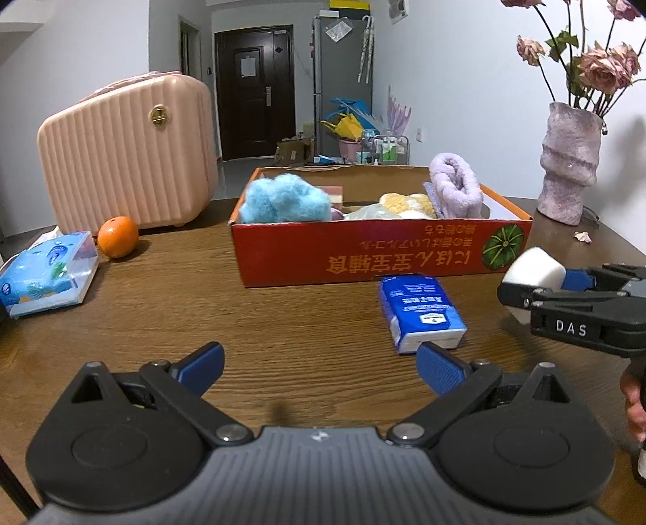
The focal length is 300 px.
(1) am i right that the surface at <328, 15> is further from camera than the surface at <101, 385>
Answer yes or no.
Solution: yes
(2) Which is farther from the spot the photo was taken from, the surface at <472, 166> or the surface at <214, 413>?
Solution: the surface at <472, 166>
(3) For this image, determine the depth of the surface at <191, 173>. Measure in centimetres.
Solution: 38.5 centimeters
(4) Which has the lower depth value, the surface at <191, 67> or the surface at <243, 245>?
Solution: the surface at <243, 245>
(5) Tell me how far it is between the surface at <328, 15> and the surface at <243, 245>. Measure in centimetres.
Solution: 297.3 centimeters
